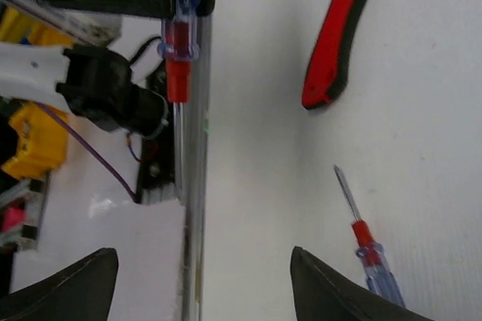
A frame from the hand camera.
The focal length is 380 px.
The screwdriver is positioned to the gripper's right.
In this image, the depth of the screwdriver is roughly 28.4 cm.
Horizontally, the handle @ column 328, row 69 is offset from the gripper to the right.
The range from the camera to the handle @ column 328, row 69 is 35.0 cm.
